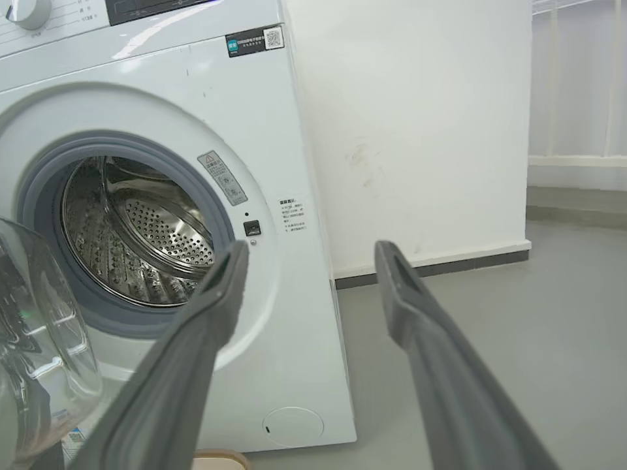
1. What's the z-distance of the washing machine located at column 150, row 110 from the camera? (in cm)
About 40.7cm.
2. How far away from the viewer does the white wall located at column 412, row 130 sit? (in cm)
About 97.5cm.
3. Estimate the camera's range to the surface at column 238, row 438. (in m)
About 0.615m.
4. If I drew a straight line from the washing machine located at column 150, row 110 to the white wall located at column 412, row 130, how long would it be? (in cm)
About 77.6cm.
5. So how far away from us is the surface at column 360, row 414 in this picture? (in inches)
About 27.5in.
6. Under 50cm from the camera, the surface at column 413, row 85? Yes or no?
No.
